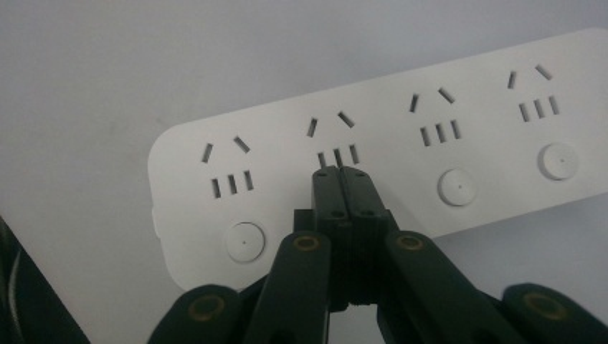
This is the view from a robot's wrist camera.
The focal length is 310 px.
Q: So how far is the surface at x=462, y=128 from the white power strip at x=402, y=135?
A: ~2.4 cm
